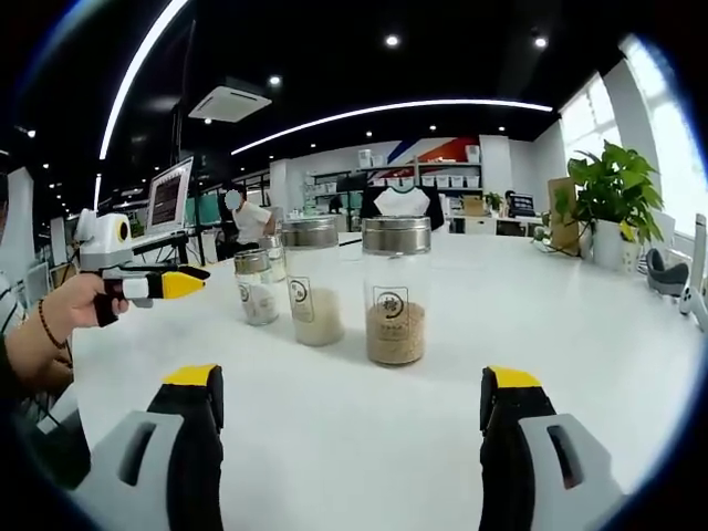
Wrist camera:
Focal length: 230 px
### Sweeping the gripper from the image's right edge toward its left edge, which object does it meet first, the ribbed steel cap seen at <404, 235> or the seasoning bottle seen at <251, 264>?
the ribbed steel cap

### Flicking between left and right images of a stereo camera here, which would appear to jump less: the seasoning bottle seen at <251, 264> or the ribbed steel cap seen at <404, 235>?
the seasoning bottle

